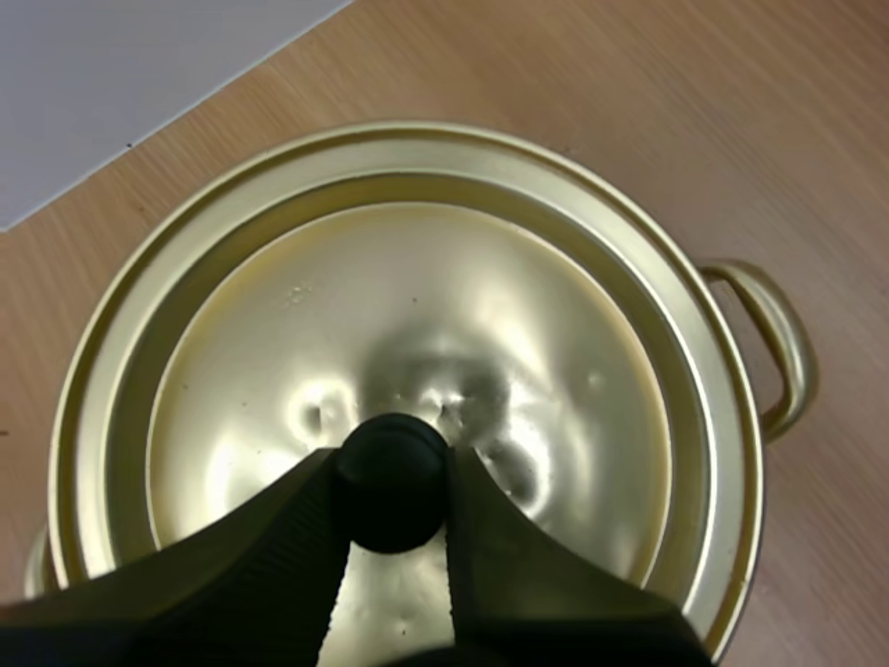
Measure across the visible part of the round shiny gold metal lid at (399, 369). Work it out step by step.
Real size ≈ 16.6 cm
Edge pixels: (85, 336), (751, 408)
Apparent size = √((751 − 85)² + (408 − 336)²) = 670 px
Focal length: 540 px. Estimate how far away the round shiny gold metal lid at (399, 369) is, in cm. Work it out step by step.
Distance = focal length × real size / apparent size = 540 × 16.6 / 670 = 13.4 cm
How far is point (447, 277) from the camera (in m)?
0.145
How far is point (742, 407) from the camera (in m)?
0.131
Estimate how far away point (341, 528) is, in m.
0.118
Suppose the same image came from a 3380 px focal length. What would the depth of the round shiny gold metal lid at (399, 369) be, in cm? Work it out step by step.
Distance = focal length × real size / apparent size = 3380 × 16.6 / 670 = 83.7 cm
